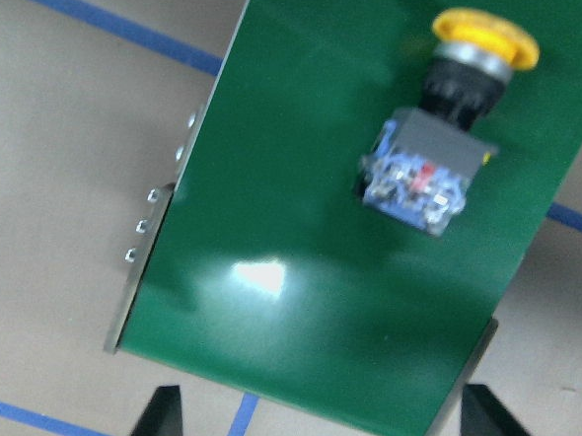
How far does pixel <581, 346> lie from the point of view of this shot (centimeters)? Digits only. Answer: 29.2
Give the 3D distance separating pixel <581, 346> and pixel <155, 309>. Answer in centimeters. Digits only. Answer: 26.7
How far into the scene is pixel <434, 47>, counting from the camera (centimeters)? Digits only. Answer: 18.1
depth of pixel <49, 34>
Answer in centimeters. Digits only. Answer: 23.8
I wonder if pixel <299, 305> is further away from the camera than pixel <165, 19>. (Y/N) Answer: N
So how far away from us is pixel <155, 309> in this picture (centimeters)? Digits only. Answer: 19.6
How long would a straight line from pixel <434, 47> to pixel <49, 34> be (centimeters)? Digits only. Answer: 19.3
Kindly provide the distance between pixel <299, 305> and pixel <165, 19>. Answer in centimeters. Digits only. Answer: 16.3
